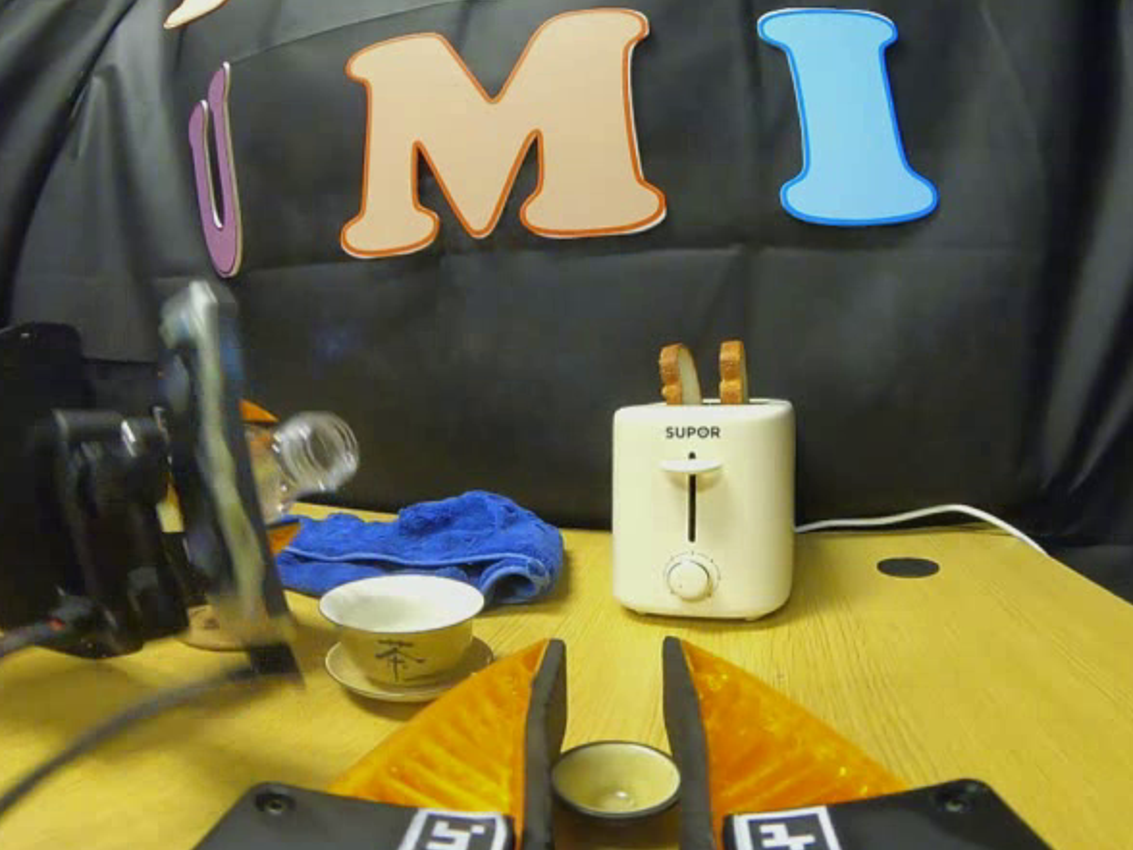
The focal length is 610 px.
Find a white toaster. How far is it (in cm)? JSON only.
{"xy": [702, 457], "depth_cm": 39.3}
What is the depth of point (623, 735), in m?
0.256
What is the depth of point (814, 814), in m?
0.060
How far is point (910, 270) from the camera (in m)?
0.558
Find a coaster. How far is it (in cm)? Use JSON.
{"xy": [478, 650], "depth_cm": 30.2}
